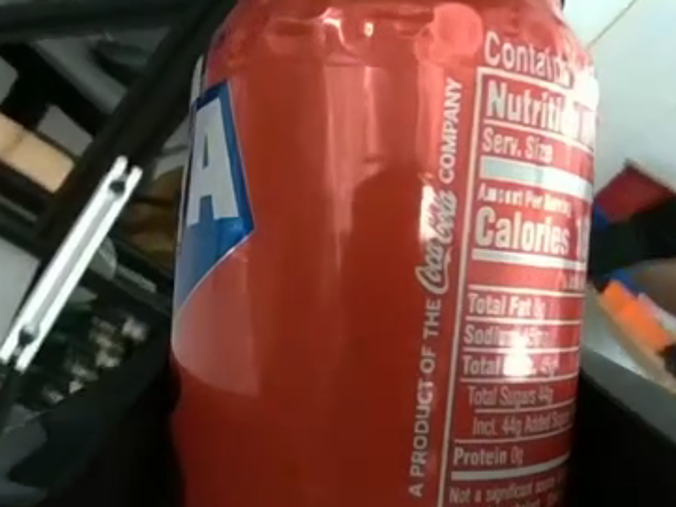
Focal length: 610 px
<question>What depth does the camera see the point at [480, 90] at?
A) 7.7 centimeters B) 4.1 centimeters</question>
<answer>A) 7.7 centimeters</answer>
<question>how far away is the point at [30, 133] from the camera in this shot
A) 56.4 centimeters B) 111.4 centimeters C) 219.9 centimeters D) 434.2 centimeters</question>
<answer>A) 56.4 centimeters</answer>
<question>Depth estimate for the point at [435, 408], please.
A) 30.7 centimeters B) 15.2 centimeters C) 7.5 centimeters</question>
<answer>C) 7.5 centimeters</answer>
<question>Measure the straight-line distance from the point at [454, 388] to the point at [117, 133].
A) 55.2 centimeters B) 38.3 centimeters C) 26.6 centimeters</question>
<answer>B) 38.3 centimeters</answer>
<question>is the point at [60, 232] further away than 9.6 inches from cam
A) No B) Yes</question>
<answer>B) Yes</answer>
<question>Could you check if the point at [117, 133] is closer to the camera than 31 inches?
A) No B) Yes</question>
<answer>B) Yes</answer>
